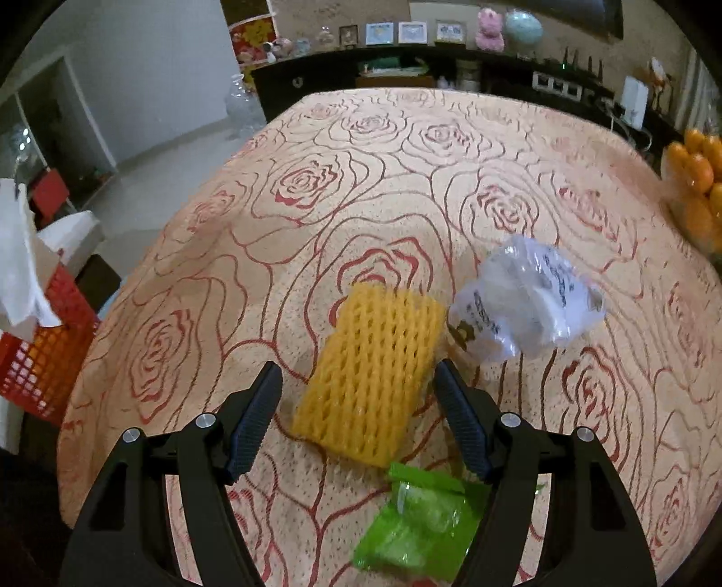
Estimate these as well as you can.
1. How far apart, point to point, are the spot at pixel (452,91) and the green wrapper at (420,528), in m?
0.577 m
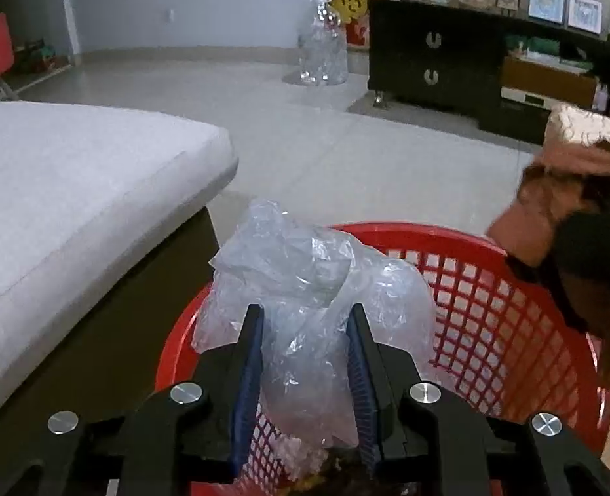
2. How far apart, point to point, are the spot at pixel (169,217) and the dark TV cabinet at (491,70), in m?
1.272 m
